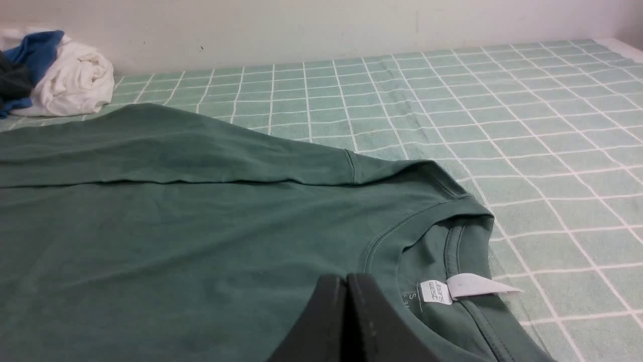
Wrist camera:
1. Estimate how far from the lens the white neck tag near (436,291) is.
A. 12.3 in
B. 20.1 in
A. 12.3 in
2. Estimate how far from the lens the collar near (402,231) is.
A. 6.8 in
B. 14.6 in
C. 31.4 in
B. 14.6 in
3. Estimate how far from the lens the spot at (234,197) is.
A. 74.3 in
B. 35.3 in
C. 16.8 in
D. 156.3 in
C. 16.8 in
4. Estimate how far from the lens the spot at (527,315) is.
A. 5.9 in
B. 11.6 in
B. 11.6 in
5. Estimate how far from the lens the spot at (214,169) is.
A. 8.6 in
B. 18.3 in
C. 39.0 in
B. 18.3 in
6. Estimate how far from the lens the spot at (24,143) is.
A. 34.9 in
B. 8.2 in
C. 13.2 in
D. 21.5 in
D. 21.5 in
